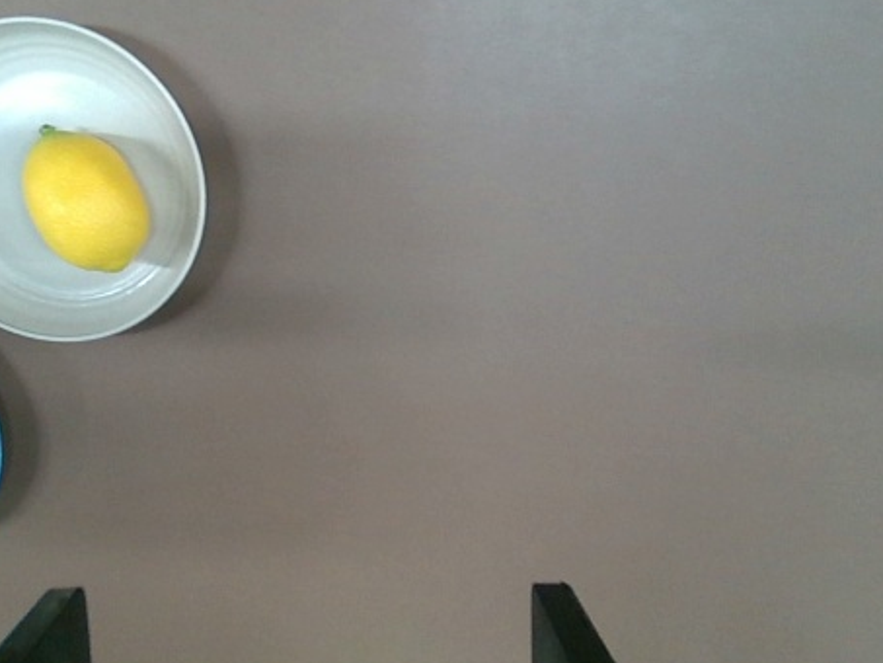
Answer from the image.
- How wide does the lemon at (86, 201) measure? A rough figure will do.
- It measures about 8 centimetres.
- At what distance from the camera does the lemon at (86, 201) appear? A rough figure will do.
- About 42 centimetres from the camera.
